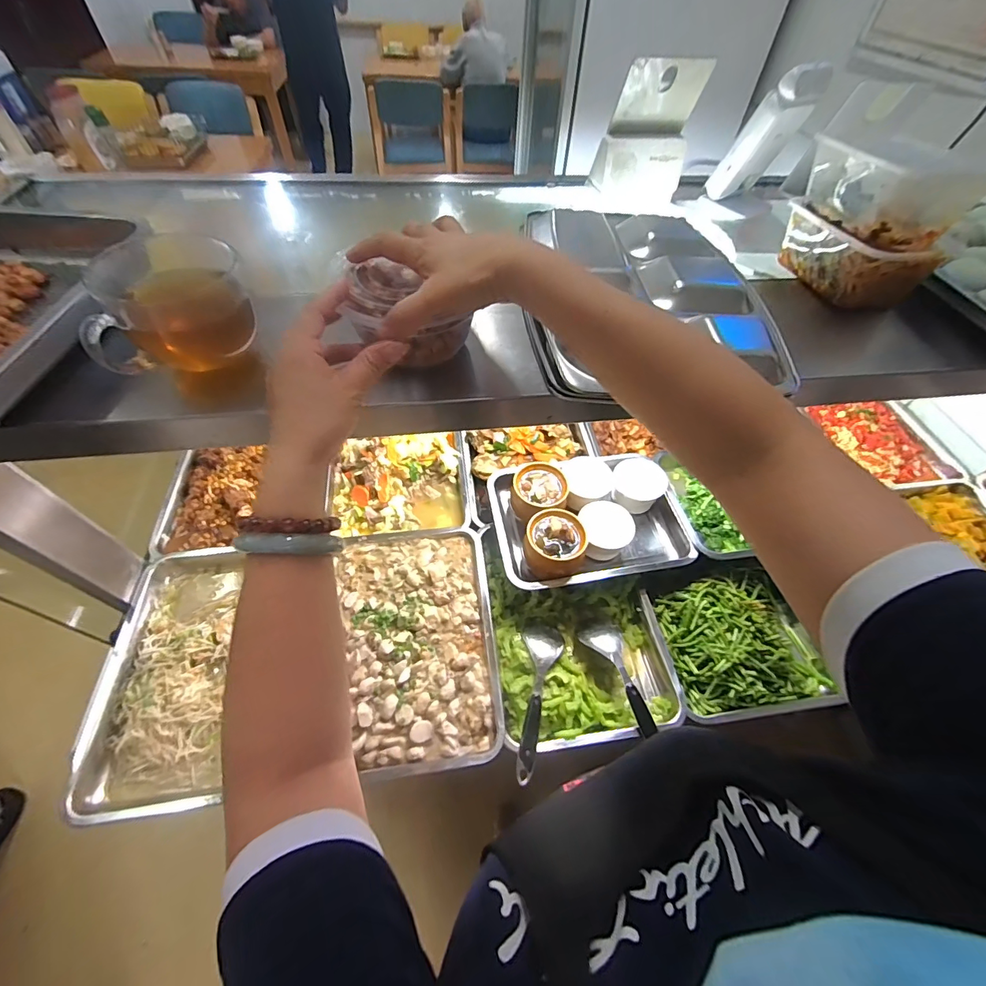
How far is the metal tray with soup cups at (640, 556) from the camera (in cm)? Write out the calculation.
Edges: (498, 544), (681, 514)
Actual size parallel to the image plane ≈ 34.7 cm
Size in the image = √((681 - 498)² + (544 - 514)²) = 185 px
Focal length ≈ 420 px
Distance = focal length · actual size / size in the image = 420 · 34.7 / 185 = 78.8 cm
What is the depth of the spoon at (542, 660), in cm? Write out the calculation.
Edges: (532, 624), (525, 786)
Actual size parallel to the image plane ≈ 25.3 cm
Size in the image = √((532 - 525)² + (786 - 624)²) = 162 px
Distance = focal length · actual size / size in the image = 420 · 25.3 / 162 = 65.6 cm
